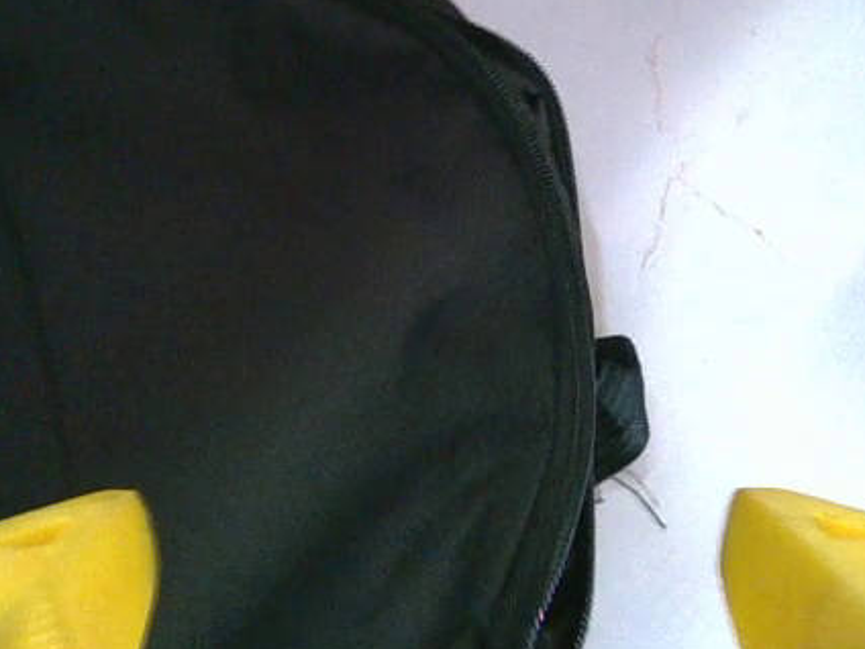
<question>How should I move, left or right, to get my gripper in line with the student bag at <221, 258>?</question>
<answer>Left.</answer>
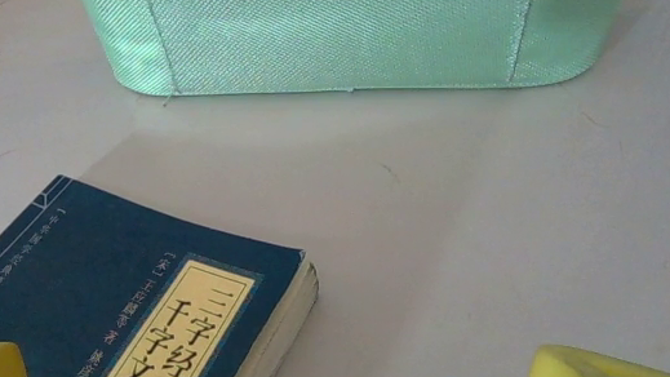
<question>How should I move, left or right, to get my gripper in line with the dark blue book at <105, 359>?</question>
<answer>Left.</answer>
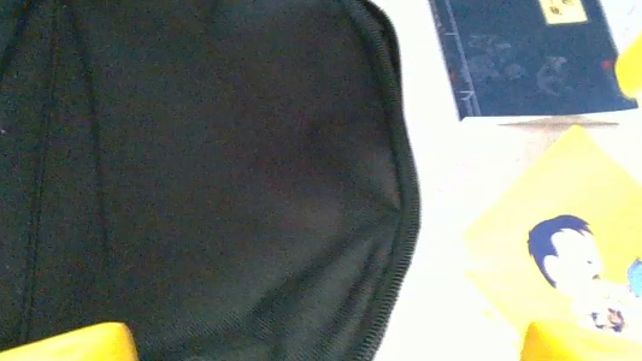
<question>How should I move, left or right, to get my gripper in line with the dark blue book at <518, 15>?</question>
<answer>Right.</answer>
